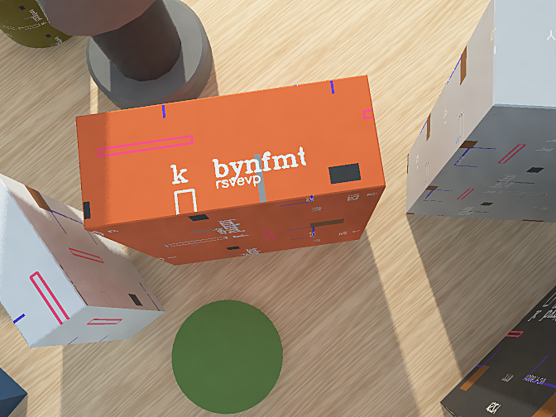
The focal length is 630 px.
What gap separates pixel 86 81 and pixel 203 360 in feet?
0.905

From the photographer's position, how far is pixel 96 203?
0.342m

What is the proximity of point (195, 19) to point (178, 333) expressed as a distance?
0.273 metres

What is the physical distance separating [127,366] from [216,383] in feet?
0.255

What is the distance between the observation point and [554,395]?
339mm

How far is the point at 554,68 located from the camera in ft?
0.904

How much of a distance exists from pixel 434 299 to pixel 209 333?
0.193m

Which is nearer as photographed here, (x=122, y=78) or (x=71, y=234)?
(x=71, y=234)

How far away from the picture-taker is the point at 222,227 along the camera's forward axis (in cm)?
39.2

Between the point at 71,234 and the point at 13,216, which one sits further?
the point at 71,234

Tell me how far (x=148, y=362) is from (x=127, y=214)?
241 millimetres

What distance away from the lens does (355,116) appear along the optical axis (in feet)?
1.122

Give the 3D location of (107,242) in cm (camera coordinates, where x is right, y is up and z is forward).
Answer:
(-14.0, -2.8, 52.3)

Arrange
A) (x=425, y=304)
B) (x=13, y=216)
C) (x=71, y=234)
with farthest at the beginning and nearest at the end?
(x=425, y=304) → (x=71, y=234) → (x=13, y=216)

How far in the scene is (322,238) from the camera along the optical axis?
1.674 feet

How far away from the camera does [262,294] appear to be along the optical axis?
54.7 centimetres

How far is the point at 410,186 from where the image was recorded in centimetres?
52.7

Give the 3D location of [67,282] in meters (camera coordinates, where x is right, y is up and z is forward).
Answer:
(-0.120, -0.042, 0.365)

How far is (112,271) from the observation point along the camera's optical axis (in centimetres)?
47.1

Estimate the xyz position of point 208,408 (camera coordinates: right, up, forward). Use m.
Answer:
(-0.058, -0.166, 0.529)

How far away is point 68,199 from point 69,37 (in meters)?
0.152

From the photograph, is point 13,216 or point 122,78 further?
point 122,78

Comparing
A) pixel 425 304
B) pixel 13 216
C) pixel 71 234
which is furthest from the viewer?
pixel 425 304
